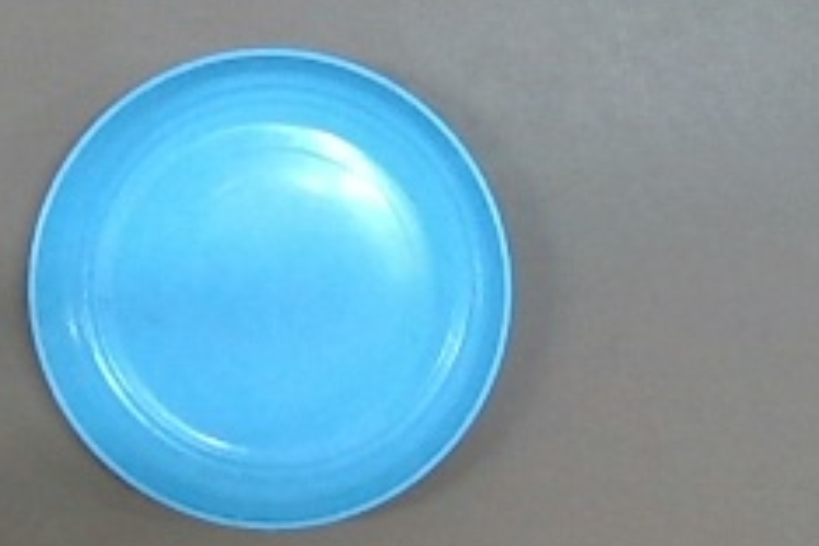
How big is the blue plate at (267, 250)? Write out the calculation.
Physical size ≈ 19.8 cm
Edges: (29, 288), (509, 288)
Size in pixels = 509 - 29 = 480 px
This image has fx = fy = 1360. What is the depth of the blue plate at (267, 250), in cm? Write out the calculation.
Depth = focal length * physical size / size in pixels = 1360 * 19.8 / 480 = 56.1 cm
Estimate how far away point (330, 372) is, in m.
0.57
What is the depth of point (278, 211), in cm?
57.0
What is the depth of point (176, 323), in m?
0.57
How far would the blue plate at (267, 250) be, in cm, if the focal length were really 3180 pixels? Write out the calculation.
Depth = focal length * physical size / size in pixels = 3180 * 19.8 / 480 = 131.2 cm
